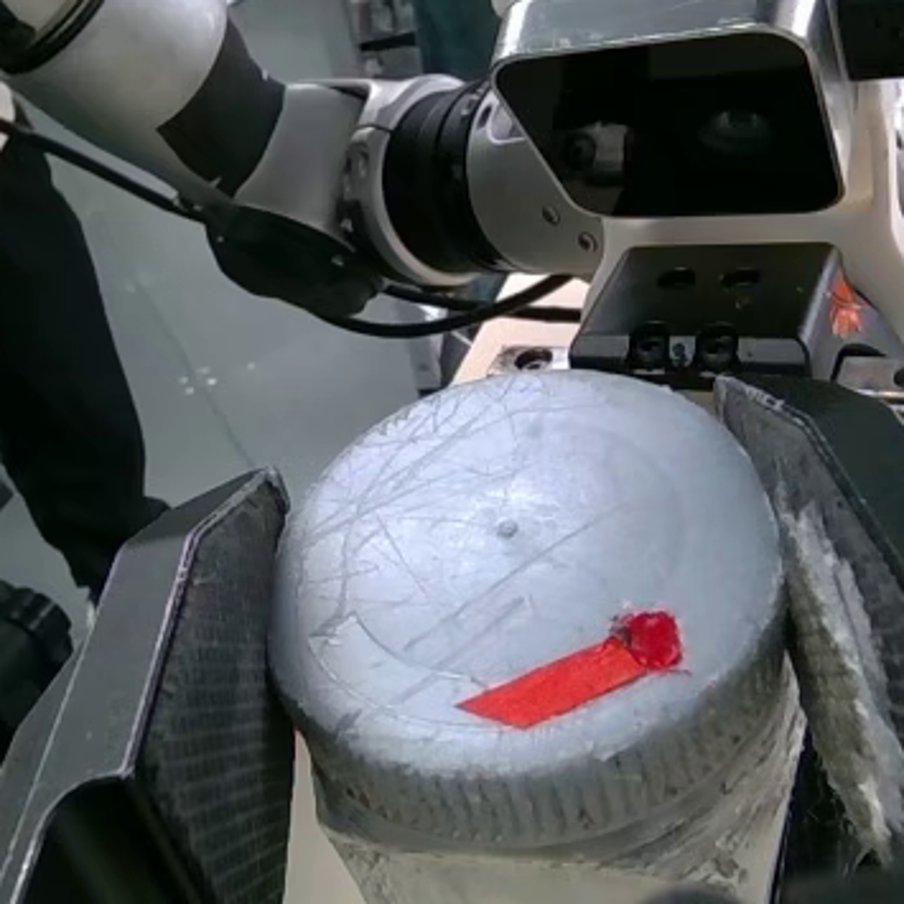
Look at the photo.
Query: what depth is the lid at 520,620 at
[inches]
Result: About 3.1 inches from the camera.
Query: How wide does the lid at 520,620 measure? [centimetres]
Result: I'd say 4.1 centimetres.
